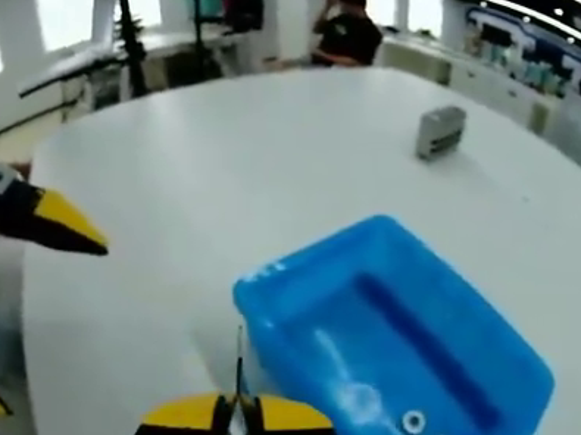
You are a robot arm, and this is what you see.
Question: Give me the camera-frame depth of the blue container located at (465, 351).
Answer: 0.168 metres

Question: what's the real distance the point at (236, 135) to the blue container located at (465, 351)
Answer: 0.383 metres

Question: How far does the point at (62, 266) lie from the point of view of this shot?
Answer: 0.218 metres

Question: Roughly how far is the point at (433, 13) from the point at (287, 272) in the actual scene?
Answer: 6.336 metres

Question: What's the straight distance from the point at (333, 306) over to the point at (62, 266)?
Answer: 0.228 metres

